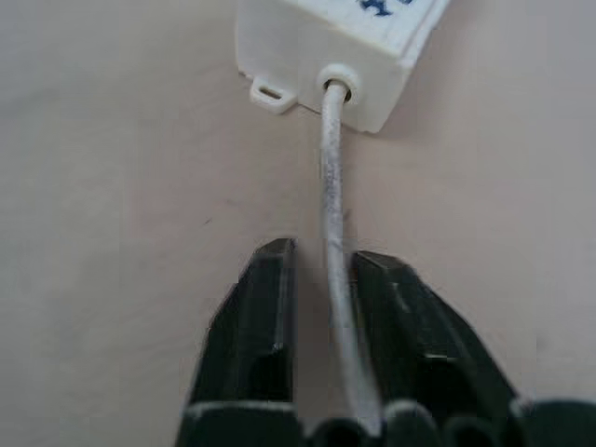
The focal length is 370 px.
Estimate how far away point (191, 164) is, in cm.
11.3
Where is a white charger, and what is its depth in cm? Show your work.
Position in the image: (299, 46)
Opposite edges: (238, 66), (413, 66)
Span in pixels = 413 - 238 = 175 px
Actual span ≈ 5.2 cm
Depth = focal length * actual span / span in pixels = 370 * 5.2 / 175 = 11.0 cm
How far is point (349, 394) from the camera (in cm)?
8.3
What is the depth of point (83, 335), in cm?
9.3
